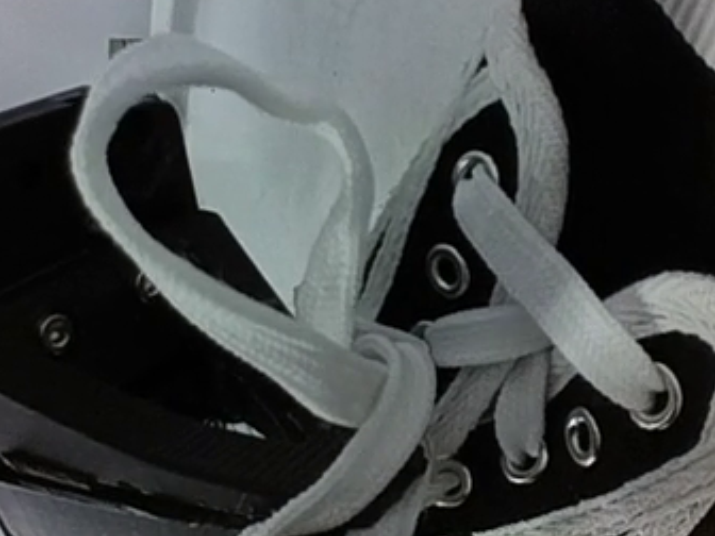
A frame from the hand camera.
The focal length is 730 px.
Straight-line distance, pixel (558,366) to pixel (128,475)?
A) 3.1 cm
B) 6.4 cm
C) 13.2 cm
B)
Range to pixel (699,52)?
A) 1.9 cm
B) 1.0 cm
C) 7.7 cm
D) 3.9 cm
C)
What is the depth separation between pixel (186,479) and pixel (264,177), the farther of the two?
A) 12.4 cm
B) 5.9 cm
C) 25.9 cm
C)
